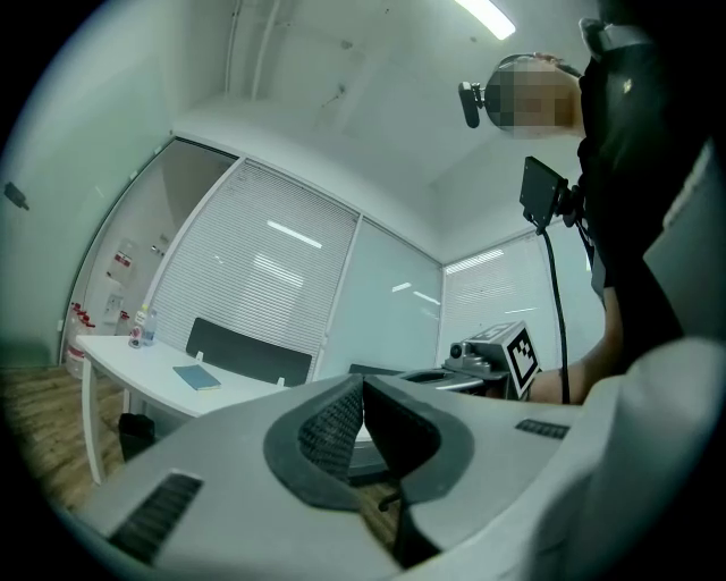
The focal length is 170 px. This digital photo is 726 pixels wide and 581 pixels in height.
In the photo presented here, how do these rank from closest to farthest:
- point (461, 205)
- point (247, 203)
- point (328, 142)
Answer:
1. point (247, 203)
2. point (328, 142)
3. point (461, 205)

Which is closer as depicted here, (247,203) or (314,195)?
(247,203)

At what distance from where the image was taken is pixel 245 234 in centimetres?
109.1

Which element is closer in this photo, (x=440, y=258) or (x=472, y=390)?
(x=472, y=390)

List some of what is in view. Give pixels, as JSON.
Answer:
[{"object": "small teal notebook", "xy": [199, 378]}]

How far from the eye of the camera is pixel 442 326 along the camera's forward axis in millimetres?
1845

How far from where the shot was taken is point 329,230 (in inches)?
56.52

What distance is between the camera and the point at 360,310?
1407 mm

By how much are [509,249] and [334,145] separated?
2278mm

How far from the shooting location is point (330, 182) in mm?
1537

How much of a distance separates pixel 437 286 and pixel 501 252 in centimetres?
82.7

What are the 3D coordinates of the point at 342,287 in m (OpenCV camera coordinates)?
(-0.153, -0.011, 1.364)

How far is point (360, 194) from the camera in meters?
1.686

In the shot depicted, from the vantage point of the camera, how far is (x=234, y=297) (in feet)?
3.216

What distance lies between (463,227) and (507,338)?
233.0 centimetres

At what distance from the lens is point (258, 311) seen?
103.8 centimetres

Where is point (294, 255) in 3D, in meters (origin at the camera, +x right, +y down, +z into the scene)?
(-0.507, -0.253, 1.240)

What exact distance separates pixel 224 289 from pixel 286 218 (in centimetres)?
72.5
